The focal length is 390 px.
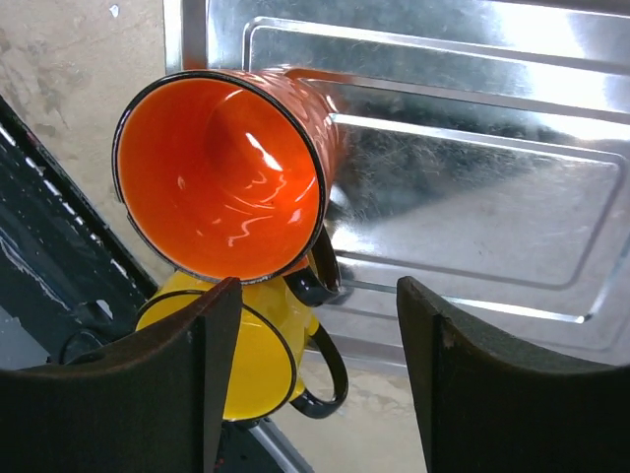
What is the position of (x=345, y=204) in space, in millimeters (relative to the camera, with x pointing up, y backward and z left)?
(23, -244, -15)

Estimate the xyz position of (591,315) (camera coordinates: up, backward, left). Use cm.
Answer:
(-5.0, -25.7, -18.2)

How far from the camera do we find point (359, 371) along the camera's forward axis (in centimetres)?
30.0

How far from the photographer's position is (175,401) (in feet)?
0.271

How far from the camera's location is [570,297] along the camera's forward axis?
254 millimetres

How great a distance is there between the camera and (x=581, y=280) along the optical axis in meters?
0.248

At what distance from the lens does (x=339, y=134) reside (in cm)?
22.6

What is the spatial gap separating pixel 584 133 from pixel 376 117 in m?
0.114

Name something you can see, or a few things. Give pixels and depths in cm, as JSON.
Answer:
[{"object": "red-orange cup", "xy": [221, 177], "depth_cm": 22.9}, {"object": "yellow cup", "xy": [247, 366], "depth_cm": 19.6}, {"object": "metal tray", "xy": [472, 197], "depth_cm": 23.3}]

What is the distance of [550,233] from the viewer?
237 millimetres

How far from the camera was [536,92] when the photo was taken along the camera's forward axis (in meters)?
0.205

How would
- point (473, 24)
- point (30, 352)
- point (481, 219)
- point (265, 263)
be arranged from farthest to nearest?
point (30, 352) > point (481, 219) > point (473, 24) > point (265, 263)

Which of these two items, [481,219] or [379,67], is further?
[481,219]

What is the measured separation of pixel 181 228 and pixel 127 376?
0.126 metres

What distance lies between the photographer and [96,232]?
0.892 feet

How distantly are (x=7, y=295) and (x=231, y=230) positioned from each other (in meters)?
0.227

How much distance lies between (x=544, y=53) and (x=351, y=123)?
10.5 centimetres
